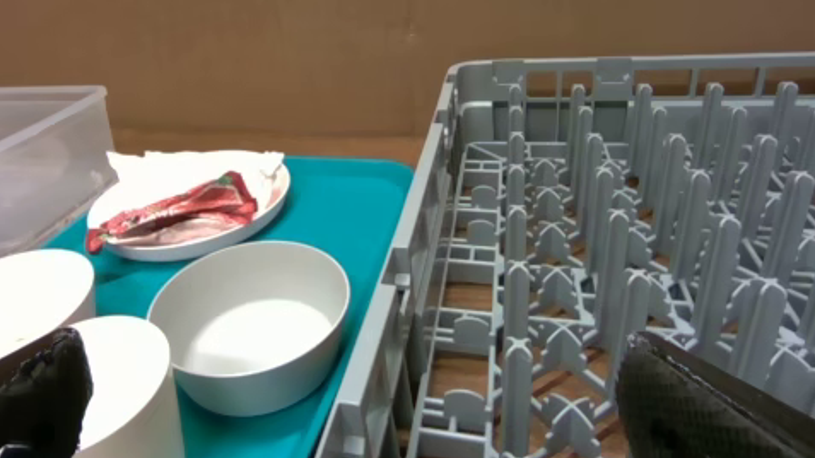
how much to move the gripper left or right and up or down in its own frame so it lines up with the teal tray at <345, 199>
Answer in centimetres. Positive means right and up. [-0.7, -18.5]
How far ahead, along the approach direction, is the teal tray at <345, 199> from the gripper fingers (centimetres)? 39.2
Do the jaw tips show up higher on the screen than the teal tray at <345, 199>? no
